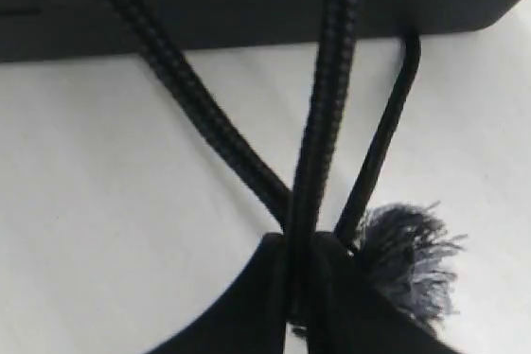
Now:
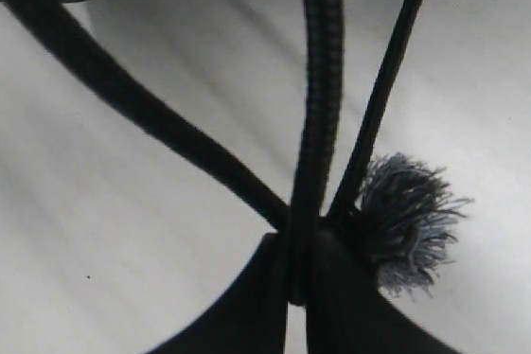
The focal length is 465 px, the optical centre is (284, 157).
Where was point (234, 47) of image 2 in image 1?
[153, 129]
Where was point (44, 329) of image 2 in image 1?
out of view
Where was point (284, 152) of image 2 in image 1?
[173, 265]
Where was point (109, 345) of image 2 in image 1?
out of view
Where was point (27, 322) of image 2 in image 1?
out of view
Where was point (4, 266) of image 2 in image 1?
out of view
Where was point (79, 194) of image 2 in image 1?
out of view
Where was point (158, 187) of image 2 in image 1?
[6, 266]
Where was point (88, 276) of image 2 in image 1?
out of view
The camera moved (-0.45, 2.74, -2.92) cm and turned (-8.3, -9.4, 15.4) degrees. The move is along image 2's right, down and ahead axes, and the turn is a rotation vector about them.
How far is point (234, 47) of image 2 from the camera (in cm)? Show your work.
Match in image 1: (153, 129)
Lens distortion: small
Without the rotation = (153, 129) rotated by (8.3, 9.4, -15.4) degrees = (219, 88)
Parallax in y = 88 − 47 = 41 px
Pixels from centre = 88 − 157 = -69 px
Depth = (focal length × move down − pixels from centre × move ahead) ÷ parallax = (465 × 2.74 − (-69) × (-2.92)) ÷ 41 = (1274.1 − 201.48) ÷ 41 = 1072.62 ÷ 41 = 26.2 cm
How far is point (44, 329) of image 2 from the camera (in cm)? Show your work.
Match in image 1: out of view, so can't triangulate
Estimated depth ≈ 28.4 cm
